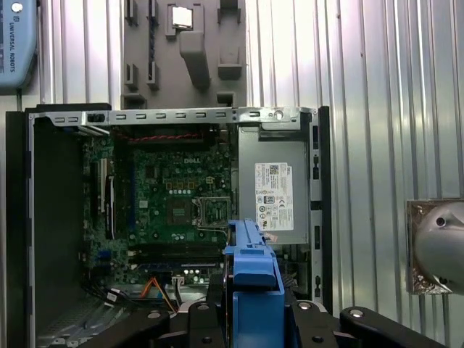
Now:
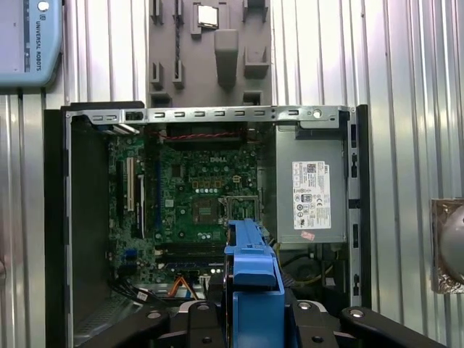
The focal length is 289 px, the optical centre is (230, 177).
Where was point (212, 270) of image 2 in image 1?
[185, 271]
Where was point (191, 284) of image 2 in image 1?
[163, 285]
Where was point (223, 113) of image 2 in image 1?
[184, 115]
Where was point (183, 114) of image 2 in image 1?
[144, 116]
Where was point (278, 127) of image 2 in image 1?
[240, 128]
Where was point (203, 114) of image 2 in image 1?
[164, 116]
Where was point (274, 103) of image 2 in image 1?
[248, 104]
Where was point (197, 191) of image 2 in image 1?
[171, 192]
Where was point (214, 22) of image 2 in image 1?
[189, 24]
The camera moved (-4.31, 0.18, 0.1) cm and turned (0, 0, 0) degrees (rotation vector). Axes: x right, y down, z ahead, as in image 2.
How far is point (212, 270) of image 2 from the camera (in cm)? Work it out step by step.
In image 1: (185, 271)
Lens distortion: small
Without the rotation = (185, 271) rotated by (0, 0, 0) degrees = (185, 271)
Parallax in x = 185 - 212 = -27 px
Pixels from centre = 185 - 230 = -45 px
Depth = (focal length * move right - pixels from centre * move ahead) / parallax = (289 * (-4.31) - (-45) * 0.1) / (-27) = (-1245.59 - (-4.5)) / (-27) = -1241.09 / (-27) = 46.0 cm
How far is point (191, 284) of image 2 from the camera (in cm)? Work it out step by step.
In image 1: (163, 285)
Lens distortion: small
Without the rotation = (163, 285) rotated by (0, 0, 0) degrees = (163, 285)
Parallax in x = 163 - 191 = -28 px
Pixels from centre = 163 - 230 = -67 px
Depth = (focal length * move right - pixels from centre * move ahead) / parallax = (289 * (-4.31) - (-67) * 0.1) / (-28) = (-1245.59 - (-6.7)) / (-28) = -1238.89 / (-28) = 44.2 cm
